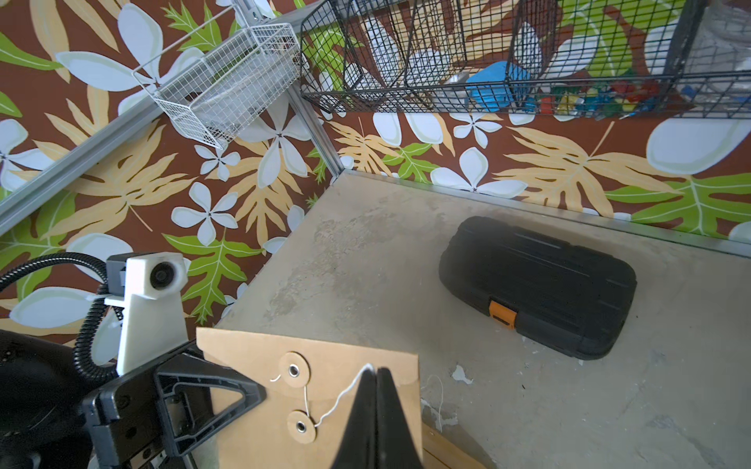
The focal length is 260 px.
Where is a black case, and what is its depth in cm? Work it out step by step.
Pixel: (567, 287)
Edge pixels: (515, 329), (554, 238)
Apparent span = √((554 − 515)² + (329 − 238)²) = 99 px
Actual span ≈ 14.6 cm
Distance from the camera = focal length × actual span / apparent span = 260 × 14.6 / 99 = 38.3 cm
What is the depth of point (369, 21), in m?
0.470
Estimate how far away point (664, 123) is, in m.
0.347
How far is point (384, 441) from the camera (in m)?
0.064
